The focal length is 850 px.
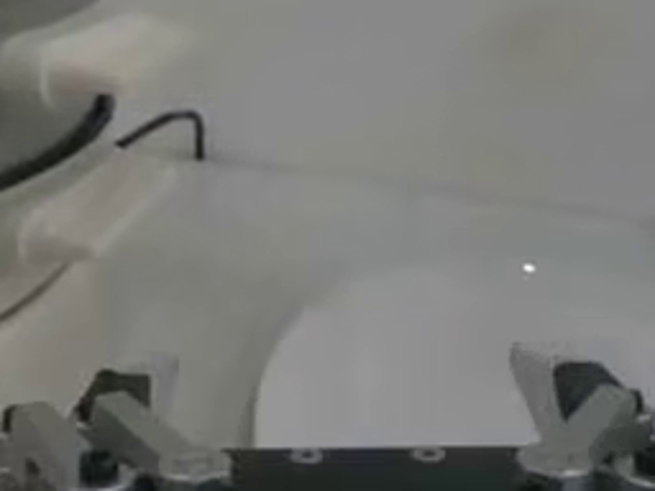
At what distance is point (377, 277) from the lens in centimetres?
51.1

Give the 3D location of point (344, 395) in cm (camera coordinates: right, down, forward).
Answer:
(0.8, 7.4, 42.9)

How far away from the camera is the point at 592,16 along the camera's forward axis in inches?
24.52

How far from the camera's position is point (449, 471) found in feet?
0.532

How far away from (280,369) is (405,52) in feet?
1.056

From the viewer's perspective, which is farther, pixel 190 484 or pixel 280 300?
pixel 280 300

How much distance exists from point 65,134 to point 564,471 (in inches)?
9.19

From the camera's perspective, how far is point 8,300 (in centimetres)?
31.3

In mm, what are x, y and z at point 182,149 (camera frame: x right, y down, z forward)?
(-123, -81, 708)

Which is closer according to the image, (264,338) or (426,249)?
(264,338)

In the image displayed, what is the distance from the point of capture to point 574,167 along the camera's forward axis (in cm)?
67.4

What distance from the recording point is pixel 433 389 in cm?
45.1

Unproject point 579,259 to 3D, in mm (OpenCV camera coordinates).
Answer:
(181, 9, 613)

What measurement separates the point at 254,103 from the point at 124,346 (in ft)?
0.920

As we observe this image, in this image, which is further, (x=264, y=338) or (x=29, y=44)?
(x=264, y=338)

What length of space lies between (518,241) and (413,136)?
0.123m

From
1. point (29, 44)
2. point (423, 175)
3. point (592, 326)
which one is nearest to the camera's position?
point (29, 44)

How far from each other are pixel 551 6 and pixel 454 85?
3.69 inches

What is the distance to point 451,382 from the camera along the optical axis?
0.457 m

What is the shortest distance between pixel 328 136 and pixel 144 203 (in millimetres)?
370

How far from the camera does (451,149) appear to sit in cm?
68.0

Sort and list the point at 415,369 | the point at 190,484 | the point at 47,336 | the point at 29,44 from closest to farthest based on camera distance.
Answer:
the point at 190,484
the point at 29,44
the point at 47,336
the point at 415,369

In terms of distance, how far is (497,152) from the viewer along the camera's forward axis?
2.221 feet
